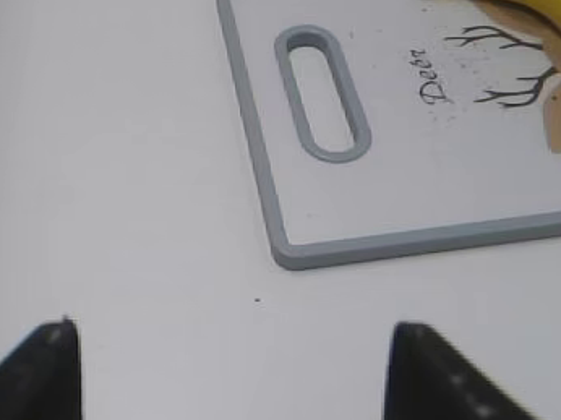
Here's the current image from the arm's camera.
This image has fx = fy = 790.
With a tolerance of 3 cm, is the gripper pointed at the board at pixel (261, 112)? Answer in JSON.

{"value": false}

Along the gripper's forward direction, how far do the fingertips have left to the board (centimeters)? Answer in JSON.

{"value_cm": 33.7}

